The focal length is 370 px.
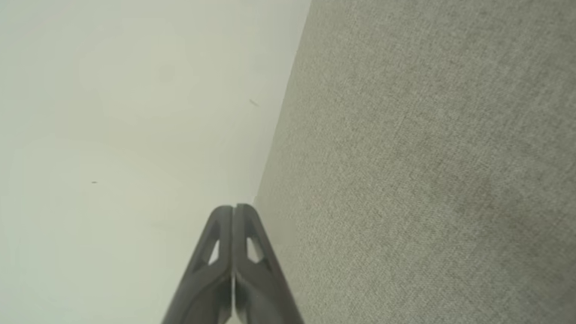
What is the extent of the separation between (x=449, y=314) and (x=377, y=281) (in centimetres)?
5.2

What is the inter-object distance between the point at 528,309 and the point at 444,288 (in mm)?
38

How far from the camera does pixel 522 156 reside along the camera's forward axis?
14.7 cm

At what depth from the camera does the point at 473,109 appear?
0.174m

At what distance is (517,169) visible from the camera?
148 mm

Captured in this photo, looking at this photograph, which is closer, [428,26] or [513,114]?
[513,114]

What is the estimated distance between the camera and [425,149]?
19.7cm

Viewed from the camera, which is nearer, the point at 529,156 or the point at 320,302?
the point at 529,156

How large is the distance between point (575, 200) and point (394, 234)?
3.48 inches

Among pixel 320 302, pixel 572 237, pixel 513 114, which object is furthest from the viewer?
pixel 320 302

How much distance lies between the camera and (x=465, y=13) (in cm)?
19.0

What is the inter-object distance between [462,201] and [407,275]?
0.153 ft

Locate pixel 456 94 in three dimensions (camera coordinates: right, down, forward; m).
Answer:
(0.078, -0.031, 0.185)

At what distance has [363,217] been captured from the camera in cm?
23.4

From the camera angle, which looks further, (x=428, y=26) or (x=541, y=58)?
(x=428, y=26)

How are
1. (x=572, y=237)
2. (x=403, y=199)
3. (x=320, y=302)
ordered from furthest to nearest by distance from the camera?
(x=320, y=302) → (x=403, y=199) → (x=572, y=237)

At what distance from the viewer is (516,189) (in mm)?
146

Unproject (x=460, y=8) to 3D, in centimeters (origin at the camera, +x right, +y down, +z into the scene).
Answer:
(8.2, -7.3, 19.4)

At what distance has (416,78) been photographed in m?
0.214

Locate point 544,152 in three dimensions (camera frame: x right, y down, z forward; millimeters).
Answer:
(91, -3, 140)

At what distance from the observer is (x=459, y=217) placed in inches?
6.56

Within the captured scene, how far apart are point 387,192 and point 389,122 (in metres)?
0.041

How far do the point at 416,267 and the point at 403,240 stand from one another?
0.70 inches
